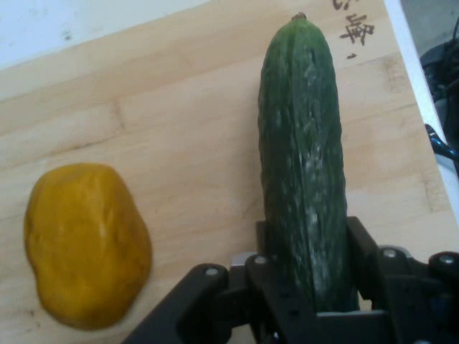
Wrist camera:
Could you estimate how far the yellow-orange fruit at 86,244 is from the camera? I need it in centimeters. About 22.4 cm.
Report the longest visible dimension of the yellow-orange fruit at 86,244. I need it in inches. Probably 3.6 in.
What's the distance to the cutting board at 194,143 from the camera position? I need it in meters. It's 0.273 m away.
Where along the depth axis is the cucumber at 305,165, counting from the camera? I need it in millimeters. It's about 165 mm away.
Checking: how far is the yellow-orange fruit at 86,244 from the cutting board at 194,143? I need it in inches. They're about 3.5 in apart.
